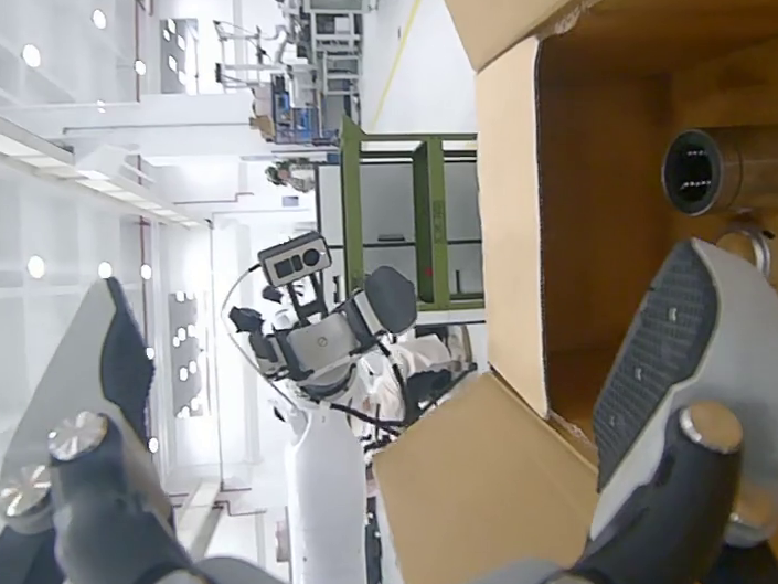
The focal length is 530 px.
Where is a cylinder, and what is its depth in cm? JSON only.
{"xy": [712, 168], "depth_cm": 27.3}
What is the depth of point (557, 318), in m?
0.42
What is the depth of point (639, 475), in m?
0.07
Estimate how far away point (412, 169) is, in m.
2.12
